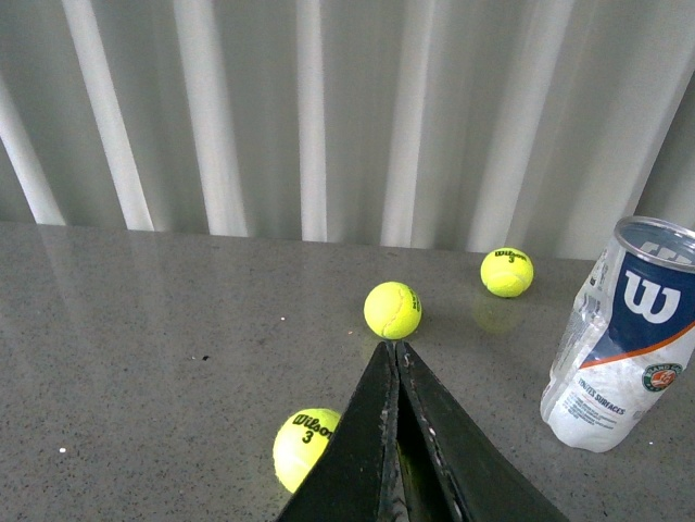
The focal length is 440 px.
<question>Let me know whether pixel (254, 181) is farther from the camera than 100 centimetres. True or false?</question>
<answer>false</answer>
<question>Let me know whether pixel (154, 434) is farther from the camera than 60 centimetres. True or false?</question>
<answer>false</answer>
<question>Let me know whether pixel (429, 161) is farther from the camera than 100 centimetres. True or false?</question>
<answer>false</answer>
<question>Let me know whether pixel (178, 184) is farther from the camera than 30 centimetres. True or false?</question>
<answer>true</answer>
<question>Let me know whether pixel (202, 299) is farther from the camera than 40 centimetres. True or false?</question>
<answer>true</answer>
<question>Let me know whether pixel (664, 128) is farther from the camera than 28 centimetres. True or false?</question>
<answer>true</answer>
